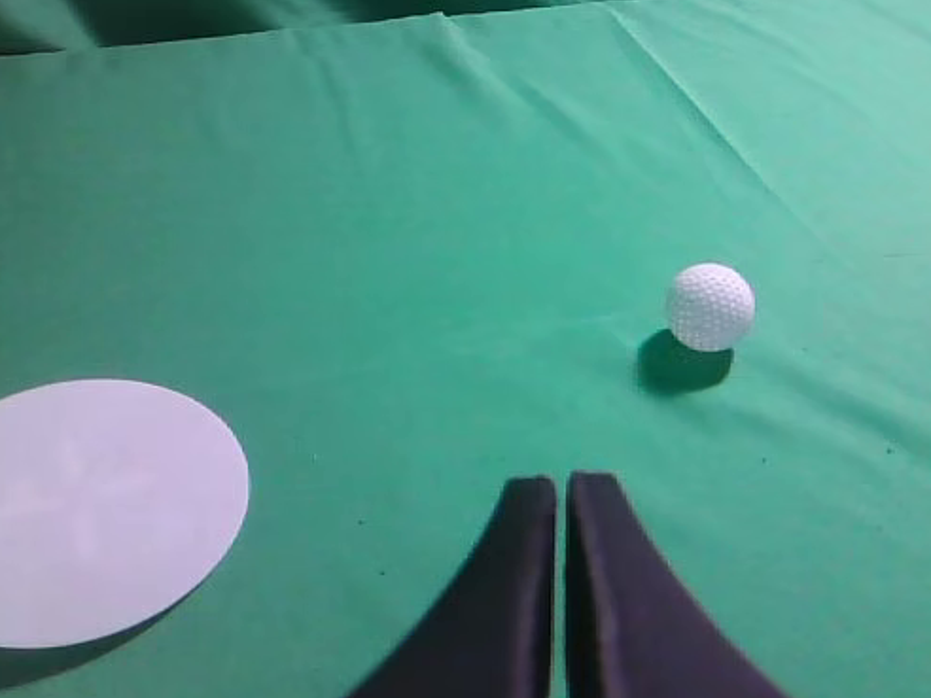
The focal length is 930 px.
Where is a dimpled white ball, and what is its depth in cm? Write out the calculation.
Pixel: (712, 303)
Opposite edges: (667, 307), (754, 307)
Apparent span = 754 - 667 = 87 px
Actual span ≈ 3.7 cm
Depth = focal length · actual span / apparent span = 930 · 3.7 / 87 = 39.6 cm
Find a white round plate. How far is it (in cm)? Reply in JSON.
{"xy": [99, 492], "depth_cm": 34.3}
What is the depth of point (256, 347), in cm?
41.4
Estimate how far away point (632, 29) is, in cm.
69.1
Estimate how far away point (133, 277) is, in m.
0.45
